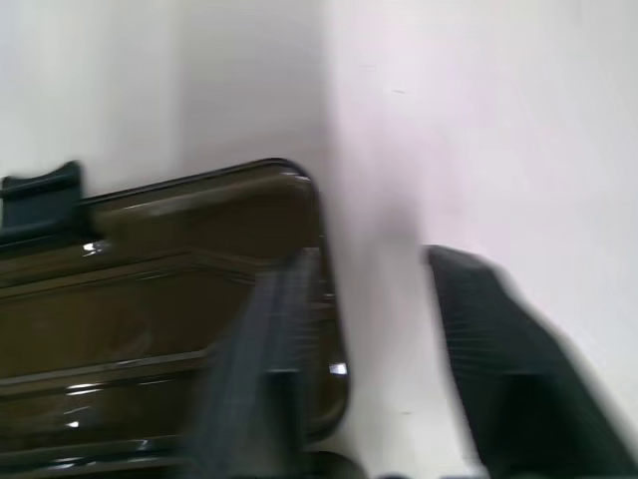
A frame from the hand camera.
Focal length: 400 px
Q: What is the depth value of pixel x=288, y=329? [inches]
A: 2.6 inches.
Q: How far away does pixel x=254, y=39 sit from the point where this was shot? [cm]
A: Close to 13.0 centimetres.
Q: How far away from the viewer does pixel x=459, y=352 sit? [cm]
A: 7.2 centimetres or so.
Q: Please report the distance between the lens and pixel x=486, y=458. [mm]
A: The camera is 69 millimetres from pixel x=486, y=458.
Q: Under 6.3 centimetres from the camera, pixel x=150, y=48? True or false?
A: False.
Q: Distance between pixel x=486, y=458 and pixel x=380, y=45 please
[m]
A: They're about 0.114 metres apart.
